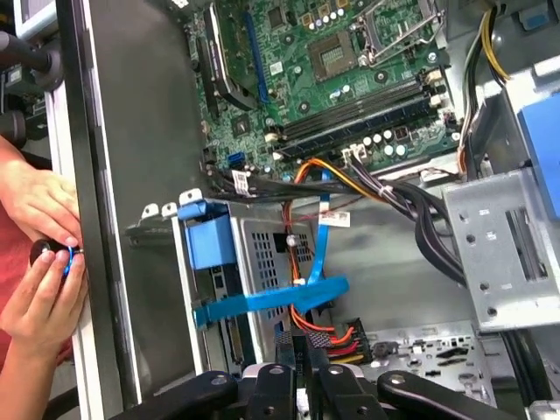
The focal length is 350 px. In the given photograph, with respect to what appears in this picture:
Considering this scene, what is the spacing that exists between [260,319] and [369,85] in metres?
0.229

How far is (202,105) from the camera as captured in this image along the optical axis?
0.396m

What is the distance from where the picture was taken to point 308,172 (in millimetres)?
305

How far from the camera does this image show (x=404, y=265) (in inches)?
12.29

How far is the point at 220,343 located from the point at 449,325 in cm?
20.0

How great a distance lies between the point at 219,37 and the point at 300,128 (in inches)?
4.25

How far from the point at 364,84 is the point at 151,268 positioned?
9.66 inches

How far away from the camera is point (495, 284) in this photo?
14.1 cm

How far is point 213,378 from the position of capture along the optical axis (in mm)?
101

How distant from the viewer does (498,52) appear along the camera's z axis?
281 mm

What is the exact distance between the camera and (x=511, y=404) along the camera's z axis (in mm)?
132

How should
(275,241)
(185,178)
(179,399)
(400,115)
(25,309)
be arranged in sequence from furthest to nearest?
(25,309), (185,178), (400,115), (275,241), (179,399)

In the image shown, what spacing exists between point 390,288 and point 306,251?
0.285ft

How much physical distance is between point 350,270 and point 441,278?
8.0 cm

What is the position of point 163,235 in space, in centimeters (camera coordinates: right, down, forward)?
(-9.6, 1.7, 28.9)

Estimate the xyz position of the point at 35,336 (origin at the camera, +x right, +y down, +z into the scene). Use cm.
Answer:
(-31.7, 15.8, 44.6)

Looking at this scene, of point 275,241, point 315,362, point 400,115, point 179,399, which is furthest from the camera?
point 400,115

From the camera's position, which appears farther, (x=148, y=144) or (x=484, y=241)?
(x=148, y=144)

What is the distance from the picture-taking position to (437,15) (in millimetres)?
268

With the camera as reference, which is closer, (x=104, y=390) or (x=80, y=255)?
(x=104, y=390)

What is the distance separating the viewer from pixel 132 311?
8.79 inches

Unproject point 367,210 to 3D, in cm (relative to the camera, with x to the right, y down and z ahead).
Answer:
(8.4, -0.4, 32.8)

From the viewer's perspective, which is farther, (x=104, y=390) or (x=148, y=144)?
(x=148, y=144)
